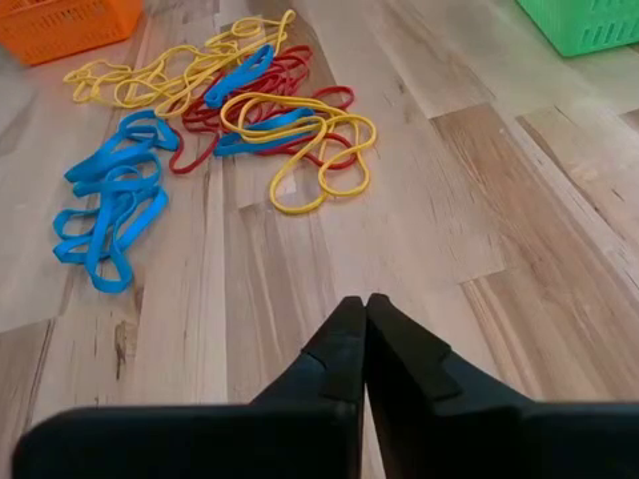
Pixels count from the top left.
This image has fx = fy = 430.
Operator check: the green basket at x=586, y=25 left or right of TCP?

Right

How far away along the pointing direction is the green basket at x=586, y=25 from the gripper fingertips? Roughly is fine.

0.18 m

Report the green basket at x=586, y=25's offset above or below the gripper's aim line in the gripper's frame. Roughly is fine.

0.09 m up

